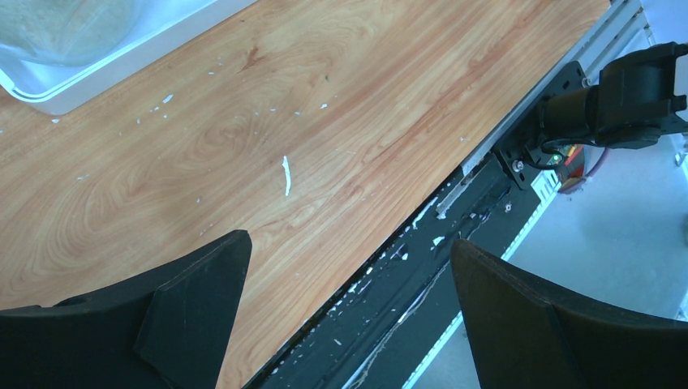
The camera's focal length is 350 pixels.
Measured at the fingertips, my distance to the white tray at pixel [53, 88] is 7.7 inches.
